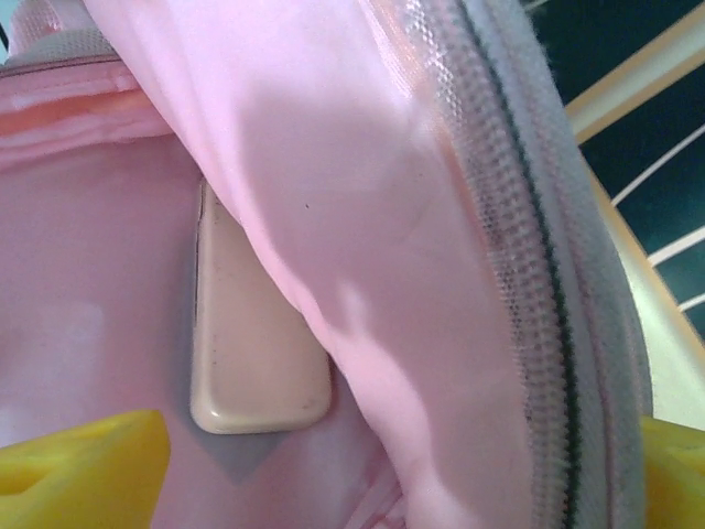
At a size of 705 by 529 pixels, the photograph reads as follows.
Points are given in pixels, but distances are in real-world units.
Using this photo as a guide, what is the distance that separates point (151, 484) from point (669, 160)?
503 millimetres

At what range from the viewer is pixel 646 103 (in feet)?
1.372

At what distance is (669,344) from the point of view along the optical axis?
0.458 m

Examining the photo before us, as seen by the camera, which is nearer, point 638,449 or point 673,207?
point 638,449

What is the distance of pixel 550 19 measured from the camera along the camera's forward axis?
17.83 inches

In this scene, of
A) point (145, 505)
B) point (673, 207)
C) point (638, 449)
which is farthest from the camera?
point (673, 207)

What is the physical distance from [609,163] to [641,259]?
10.7 centimetres

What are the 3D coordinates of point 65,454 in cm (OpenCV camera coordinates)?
(-4.7, 3.1, 7.1)

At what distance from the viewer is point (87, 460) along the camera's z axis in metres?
0.069

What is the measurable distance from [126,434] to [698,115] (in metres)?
0.507

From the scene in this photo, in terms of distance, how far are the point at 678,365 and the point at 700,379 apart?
0.022 meters

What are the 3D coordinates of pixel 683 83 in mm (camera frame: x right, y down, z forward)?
(304, -171, 396)

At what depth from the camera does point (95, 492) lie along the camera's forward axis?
0.227ft

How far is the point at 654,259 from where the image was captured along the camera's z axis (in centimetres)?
44.7

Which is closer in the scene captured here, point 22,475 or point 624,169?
point 22,475

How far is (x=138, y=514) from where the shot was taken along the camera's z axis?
0.082 m

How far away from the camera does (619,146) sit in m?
0.442
